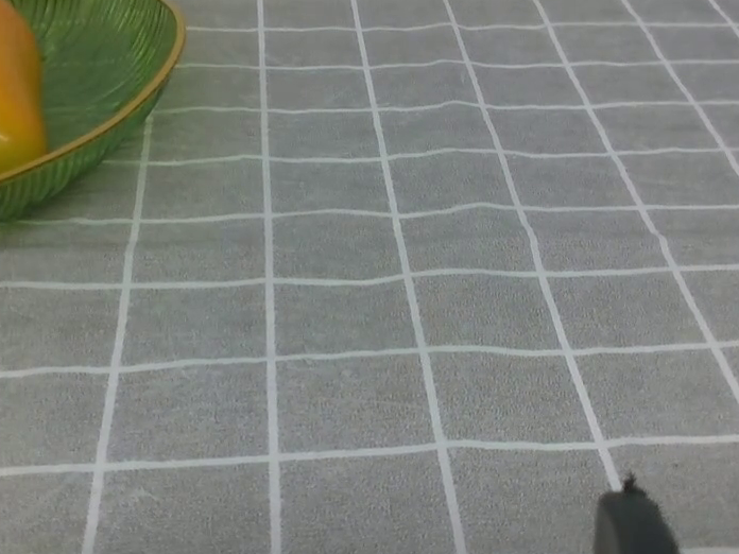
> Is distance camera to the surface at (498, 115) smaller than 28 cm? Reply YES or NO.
NO
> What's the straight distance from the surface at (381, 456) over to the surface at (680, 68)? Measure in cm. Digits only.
29.8
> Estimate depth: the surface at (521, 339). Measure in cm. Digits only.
32.9
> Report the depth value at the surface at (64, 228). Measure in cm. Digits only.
36.6
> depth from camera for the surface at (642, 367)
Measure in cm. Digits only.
32.1
